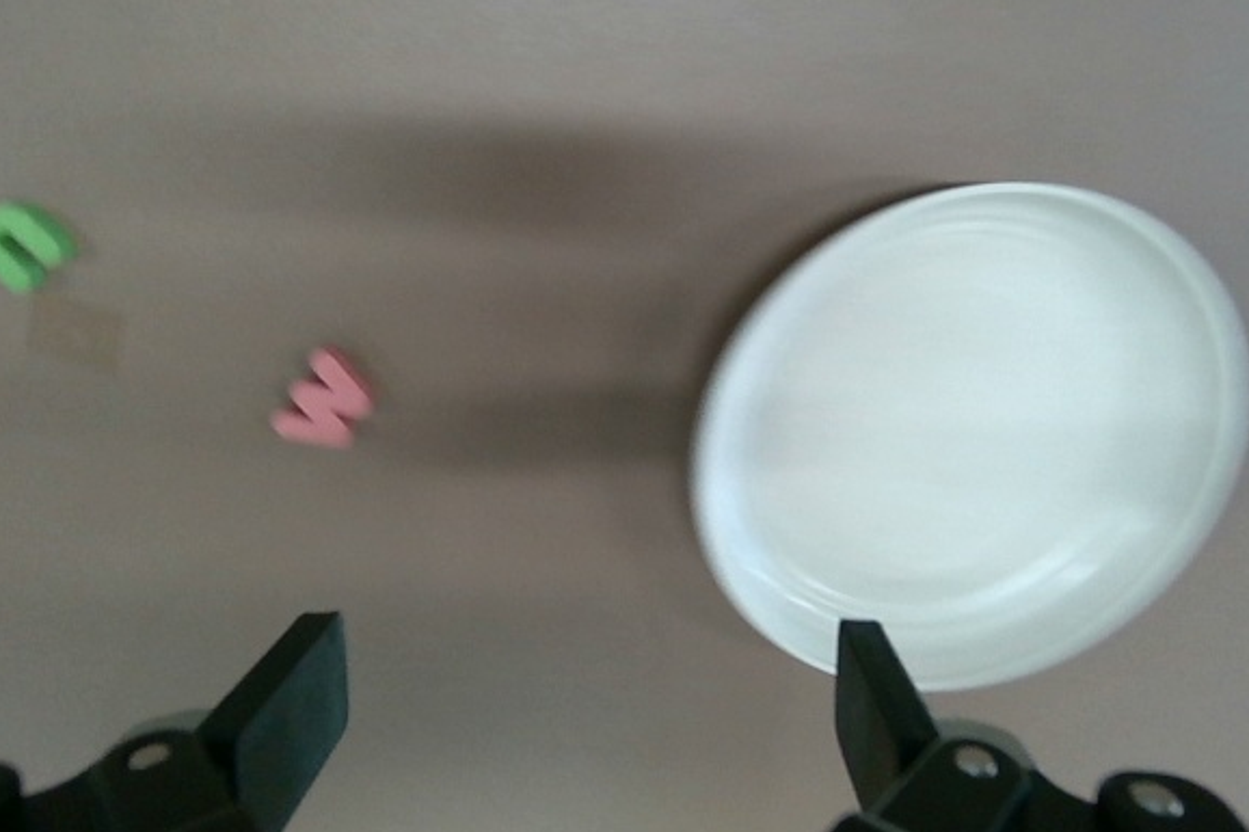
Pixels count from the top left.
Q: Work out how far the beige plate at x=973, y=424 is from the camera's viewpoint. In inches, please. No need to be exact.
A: 12
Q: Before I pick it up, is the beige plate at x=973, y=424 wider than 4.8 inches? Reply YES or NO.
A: YES.
